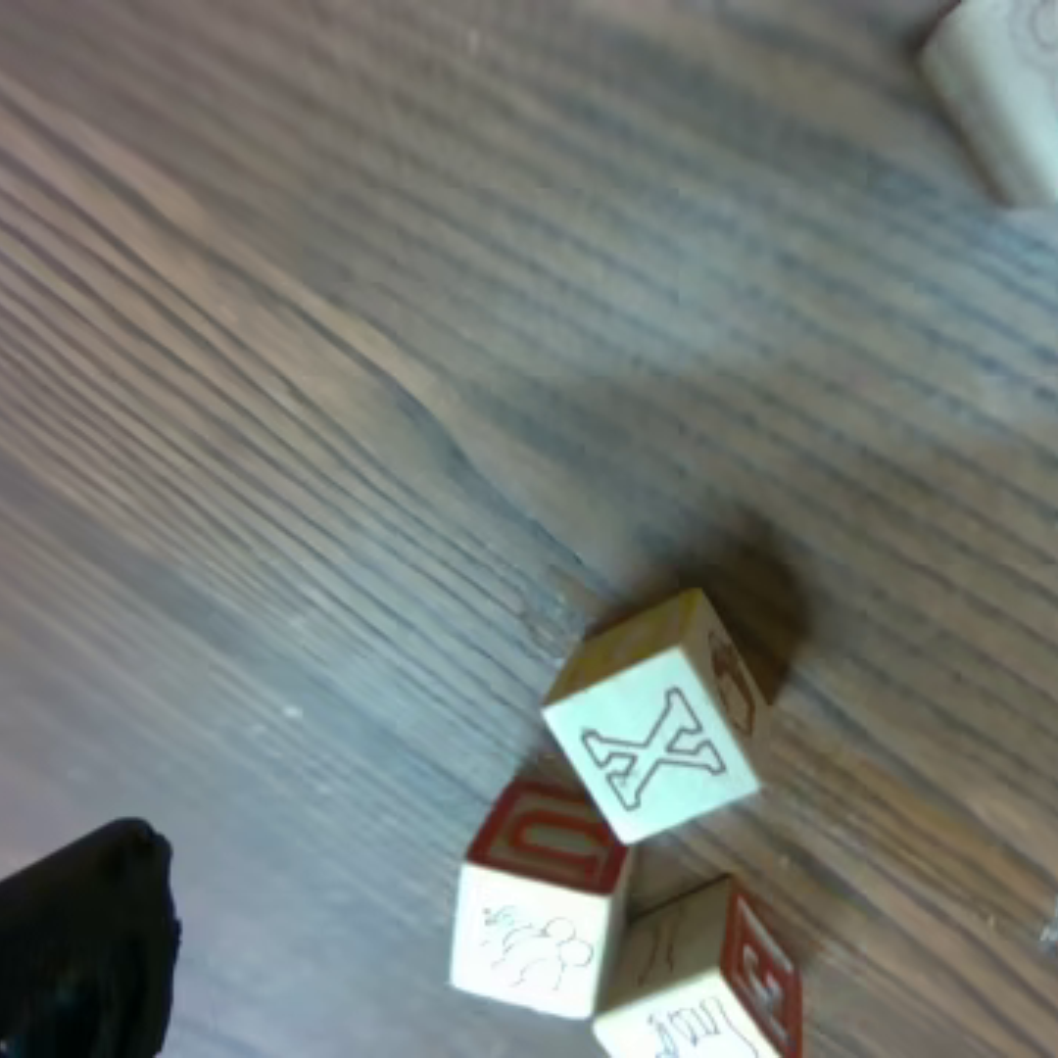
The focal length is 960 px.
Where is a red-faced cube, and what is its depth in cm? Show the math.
Pixel: (545, 865)
Opposite edges: (463, 875), (620, 917)
Size in the image = sqrt((620 - 463)^2 + (917 - 875)^2) = 163 px
Real size: about 3.1 cm
Distance from the camera = focal length * real size / size in the image = 960 * 3.1 / 163 = 18.3 cm
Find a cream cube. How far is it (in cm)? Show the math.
Pixel: (656, 709)
Opposite edges: (576, 769), (748, 673)
Size in the image = sqrt((748 - 576)^2 + (769 - 673)^2) = 197 px
Real size: about 3.6 cm
Distance from the camera = focal length * real size / size in the image = 960 * 3.6 / 197 = 17.5 cm
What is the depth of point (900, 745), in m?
0.192
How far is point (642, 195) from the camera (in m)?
0.169
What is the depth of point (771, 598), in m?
0.187
